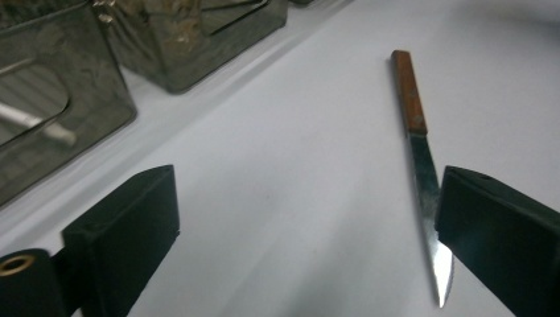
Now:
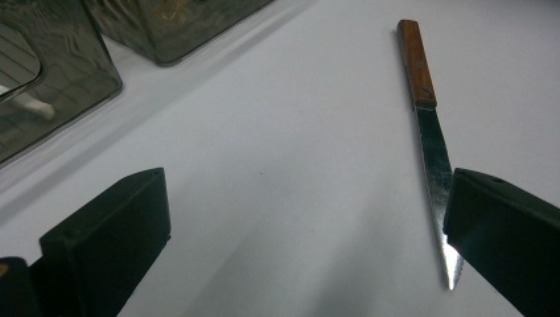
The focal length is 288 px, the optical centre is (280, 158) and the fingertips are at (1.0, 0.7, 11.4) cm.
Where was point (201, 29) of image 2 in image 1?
[209, 58]
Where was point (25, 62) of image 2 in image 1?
[56, 97]
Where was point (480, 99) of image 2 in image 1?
[467, 126]
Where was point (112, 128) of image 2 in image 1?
[129, 154]
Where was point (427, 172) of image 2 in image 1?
[419, 196]
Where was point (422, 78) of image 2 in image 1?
[414, 107]
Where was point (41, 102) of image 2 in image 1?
[65, 130]
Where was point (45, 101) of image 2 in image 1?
[69, 128]
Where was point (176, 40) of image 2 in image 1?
[186, 68]
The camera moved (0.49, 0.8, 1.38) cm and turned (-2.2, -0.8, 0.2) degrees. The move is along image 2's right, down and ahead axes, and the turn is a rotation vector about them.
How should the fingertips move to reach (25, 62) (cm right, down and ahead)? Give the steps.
Same point in image 1: (56, 97)
Lens distortion: small
Without the rotation = (56, 97) rotated by (2.2, 0.8, -0.2) degrees = (60, 87)
Shift in x = 60 - 25 = 35 px
Pixels from centre = 60 - 280 = -220 px
Depth = (focal length * move right - pixels from centre * move ahead) / shift = (288 * 0.49 - (-220) * 1.38) / 35 = (141.12 - (-303.6)) / 35 = 444.72 / 35 = 12.7 cm
Right of the camera ≈ -11.4 cm
Down from the camera ≈ -4.3 cm
From the fingertips = (right, down, depth) - fingertips = (-11.4, -4.3, 12.7) - (1.0, 0.7, 11.4) = (-12.4, -5.0, 1.3) cm
Would the fingertips close on that exact spot? no
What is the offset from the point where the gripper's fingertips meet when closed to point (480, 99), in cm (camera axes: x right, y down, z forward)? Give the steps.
Same point in image 1: (467, 126)
Lens distortion: small
Without the rotation = (467, 126) rotated by (2.2, 0.8, -0.2) degrees = (474, 114)
Shift in y = 114 - 99 = 15 px
Pixels from centre = 114 - 158 = -44 px
Depth = (focal length * move down - pixels from centre * move ahead) / shift = (288 * 0.8 - (-44) * 1.38) / 15 = (230.4 - (-60.72)) / 15 = 291.12 / 15 = 19.4 cm
Right of the camera = (x - centre x) * depth / focal length = (480 - 280) * 19.4 / 288 = 13.5 cm
Down from the camera = (y - centre y) * depth / focal length = (99 - 158) * 19.4 / 288 = -4.0 cm
From the fingertips = (right, down, depth) - fingertips = (13.5, -4.0, 19.4) - (1.0, 0.7, 11.4) = (12.5, -4.7, 8.0) cm
Would the fingertips close on that exact spot? no
